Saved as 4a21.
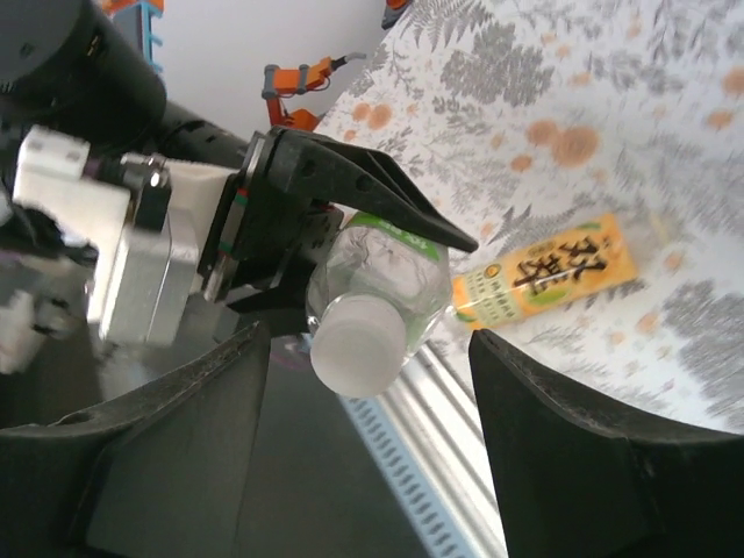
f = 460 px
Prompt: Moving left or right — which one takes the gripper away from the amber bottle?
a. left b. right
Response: a

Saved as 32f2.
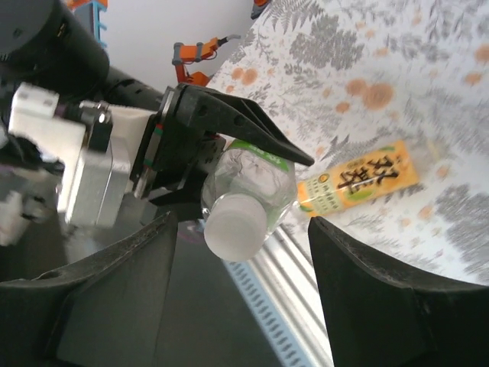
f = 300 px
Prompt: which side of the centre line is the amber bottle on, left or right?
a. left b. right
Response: b

